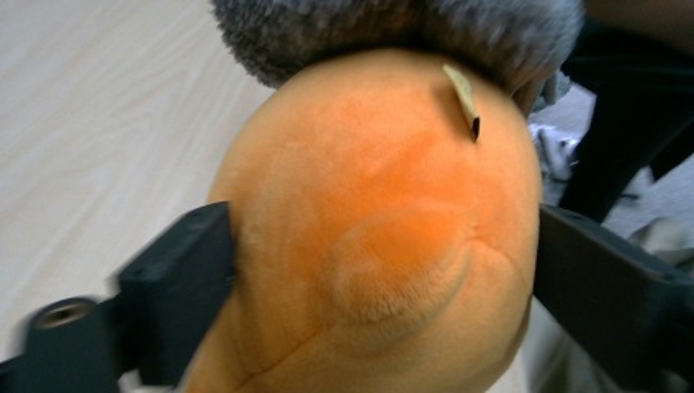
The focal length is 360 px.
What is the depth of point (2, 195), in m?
0.186
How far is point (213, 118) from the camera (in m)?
0.243
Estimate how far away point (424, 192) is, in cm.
7.5
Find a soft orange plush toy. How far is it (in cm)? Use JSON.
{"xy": [387, 200], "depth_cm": 7.4}
